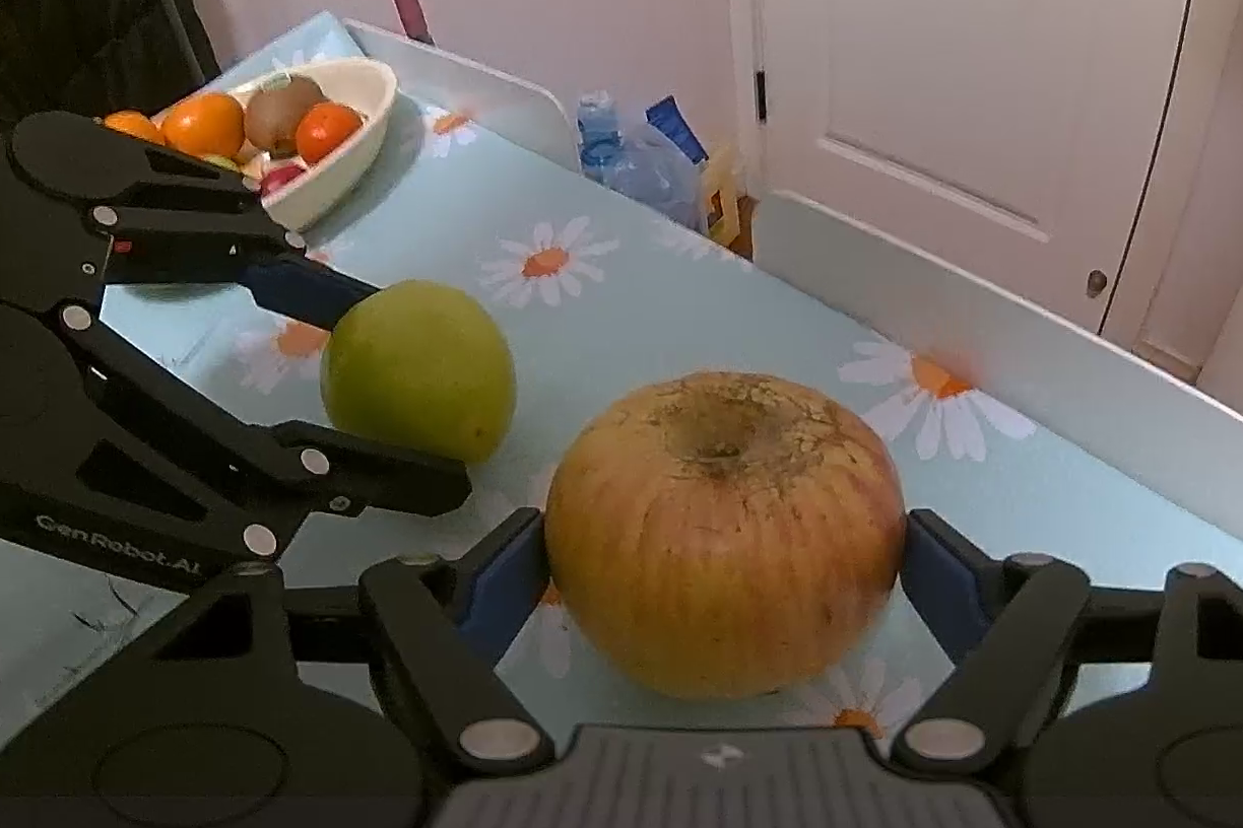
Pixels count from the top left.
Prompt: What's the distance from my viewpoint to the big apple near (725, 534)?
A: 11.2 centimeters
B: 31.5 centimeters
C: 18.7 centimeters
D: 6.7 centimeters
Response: A

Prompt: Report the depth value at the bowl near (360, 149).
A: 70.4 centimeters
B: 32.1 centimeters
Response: B

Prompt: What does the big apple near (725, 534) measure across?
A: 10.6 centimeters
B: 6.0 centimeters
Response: B

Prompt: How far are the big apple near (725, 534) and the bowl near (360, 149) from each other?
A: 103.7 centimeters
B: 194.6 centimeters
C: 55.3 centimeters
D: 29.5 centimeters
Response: D

